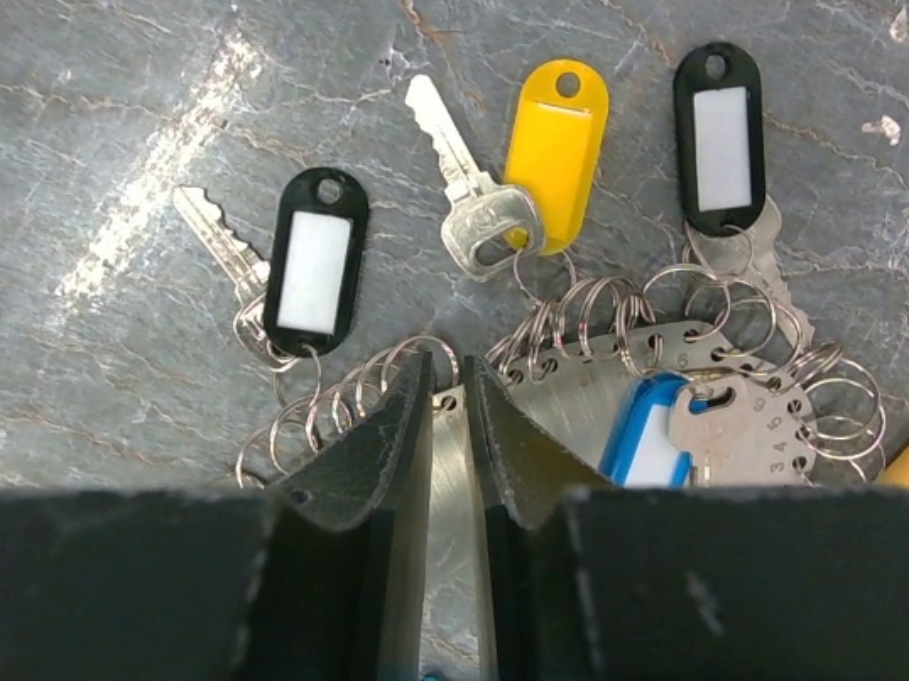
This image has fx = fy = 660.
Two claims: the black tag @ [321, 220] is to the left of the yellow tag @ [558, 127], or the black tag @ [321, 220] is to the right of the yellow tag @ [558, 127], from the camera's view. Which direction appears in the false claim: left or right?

right

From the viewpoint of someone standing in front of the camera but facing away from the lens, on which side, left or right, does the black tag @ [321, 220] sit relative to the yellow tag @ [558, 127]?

left

